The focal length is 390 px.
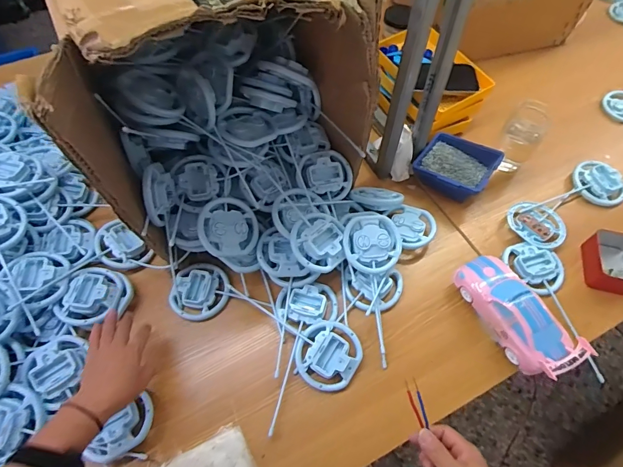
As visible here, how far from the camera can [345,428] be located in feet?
1.873

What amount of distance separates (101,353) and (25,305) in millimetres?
187

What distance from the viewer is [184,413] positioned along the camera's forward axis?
594 millimetres

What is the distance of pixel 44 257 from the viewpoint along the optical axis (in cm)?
65.2

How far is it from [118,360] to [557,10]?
3.750 ft

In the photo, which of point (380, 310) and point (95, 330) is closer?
point (95, 330)

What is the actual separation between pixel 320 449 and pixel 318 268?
26.8cm

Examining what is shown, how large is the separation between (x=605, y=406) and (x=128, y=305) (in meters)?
1.349

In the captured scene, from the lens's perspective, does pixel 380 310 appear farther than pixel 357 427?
Yes

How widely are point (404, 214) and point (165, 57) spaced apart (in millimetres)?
496

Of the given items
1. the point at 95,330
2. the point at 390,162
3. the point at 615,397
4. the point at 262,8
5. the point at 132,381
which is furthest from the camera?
the point at 615,397

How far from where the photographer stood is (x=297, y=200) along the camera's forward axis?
2.235ft

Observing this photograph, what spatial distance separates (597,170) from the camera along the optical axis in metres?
0.745

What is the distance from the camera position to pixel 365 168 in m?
0.812

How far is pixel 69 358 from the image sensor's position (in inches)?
22.99

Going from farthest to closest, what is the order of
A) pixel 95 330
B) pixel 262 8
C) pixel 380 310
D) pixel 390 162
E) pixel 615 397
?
pixel 615 397 → pixel 390 162 → pixel 380 310 → pixel 95 330 → pixel 262 8

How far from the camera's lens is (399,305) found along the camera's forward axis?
668 mm

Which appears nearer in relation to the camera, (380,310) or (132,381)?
(132,381)

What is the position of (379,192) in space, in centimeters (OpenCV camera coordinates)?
(13.0, -7.9, 74.1)

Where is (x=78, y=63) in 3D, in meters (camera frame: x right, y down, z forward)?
(-0.269, -0.197, 0.447)

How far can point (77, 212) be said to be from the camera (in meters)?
0.761

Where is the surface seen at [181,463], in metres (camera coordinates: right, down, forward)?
(-0.188, 0.333, 0.560)

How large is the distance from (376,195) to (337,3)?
0.363m
